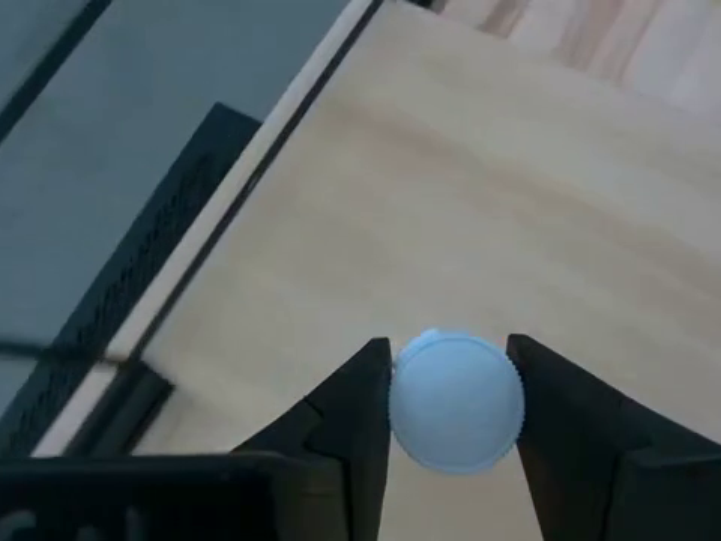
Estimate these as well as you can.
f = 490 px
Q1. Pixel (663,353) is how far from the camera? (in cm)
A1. approximately 16.2cm

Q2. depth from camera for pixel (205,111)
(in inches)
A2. approximately 53.9in

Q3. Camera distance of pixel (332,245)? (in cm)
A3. approximately 20.0cm

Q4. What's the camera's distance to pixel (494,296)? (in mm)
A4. approximately 181mm

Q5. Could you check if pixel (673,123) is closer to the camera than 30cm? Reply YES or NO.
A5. YES

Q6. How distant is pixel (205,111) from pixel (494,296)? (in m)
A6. approximately 1.354m

